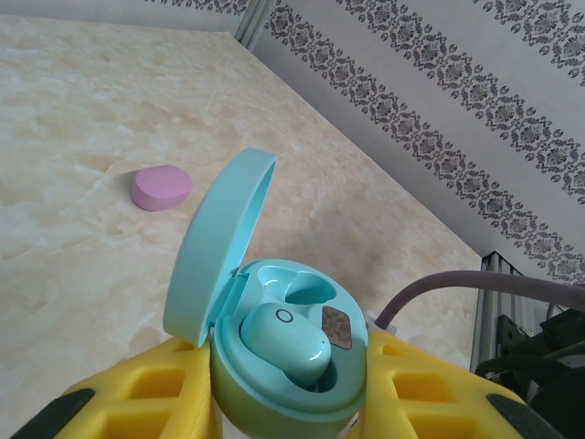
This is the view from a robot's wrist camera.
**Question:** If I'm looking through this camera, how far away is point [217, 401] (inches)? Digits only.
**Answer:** 3.1

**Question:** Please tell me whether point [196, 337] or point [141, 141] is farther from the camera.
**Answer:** point [141, 141]

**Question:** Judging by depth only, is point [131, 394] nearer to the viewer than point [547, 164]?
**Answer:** yes

